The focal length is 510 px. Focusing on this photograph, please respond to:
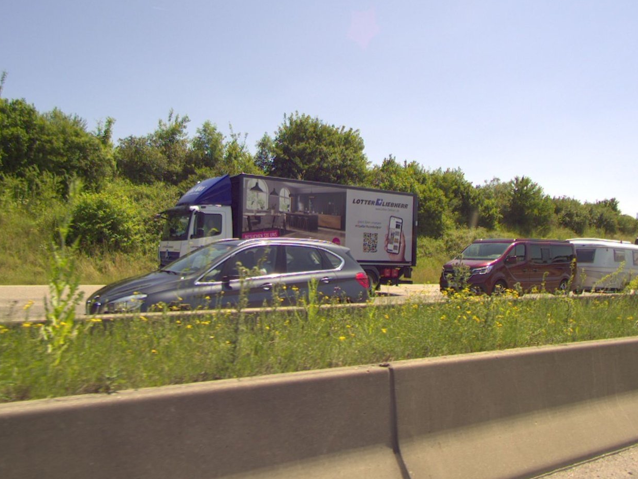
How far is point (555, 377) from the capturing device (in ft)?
13.8

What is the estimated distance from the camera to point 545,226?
176 feet

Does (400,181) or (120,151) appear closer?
(120,151)

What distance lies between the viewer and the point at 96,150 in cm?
2839

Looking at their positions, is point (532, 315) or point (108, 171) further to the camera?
point (108, 171)

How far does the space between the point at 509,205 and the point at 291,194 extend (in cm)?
4037

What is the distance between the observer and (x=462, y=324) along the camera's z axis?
4.16m

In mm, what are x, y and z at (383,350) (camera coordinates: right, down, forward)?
(435, 738, 3554)

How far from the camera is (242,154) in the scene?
33.9 metres

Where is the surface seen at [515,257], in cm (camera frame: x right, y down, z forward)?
(615, 55, 1672)

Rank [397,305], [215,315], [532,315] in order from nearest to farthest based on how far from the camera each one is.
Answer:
[215,315], [397,305], [532,315]

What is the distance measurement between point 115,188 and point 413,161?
26782mm

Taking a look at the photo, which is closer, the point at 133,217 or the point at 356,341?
the point at 356,341

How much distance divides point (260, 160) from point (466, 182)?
19657 millimetres

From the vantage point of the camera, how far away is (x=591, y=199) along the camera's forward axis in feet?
211

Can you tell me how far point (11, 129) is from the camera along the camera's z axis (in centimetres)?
2607

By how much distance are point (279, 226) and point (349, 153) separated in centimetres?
2233

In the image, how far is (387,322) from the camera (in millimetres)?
4132

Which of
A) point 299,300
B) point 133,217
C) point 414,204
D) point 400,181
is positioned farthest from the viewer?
point 400,181

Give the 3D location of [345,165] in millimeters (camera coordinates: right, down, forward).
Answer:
(1885, -5211, 37991)

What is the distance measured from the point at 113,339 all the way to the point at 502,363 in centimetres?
274

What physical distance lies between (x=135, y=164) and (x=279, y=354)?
32269 mm

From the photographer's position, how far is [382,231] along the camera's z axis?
18342mm
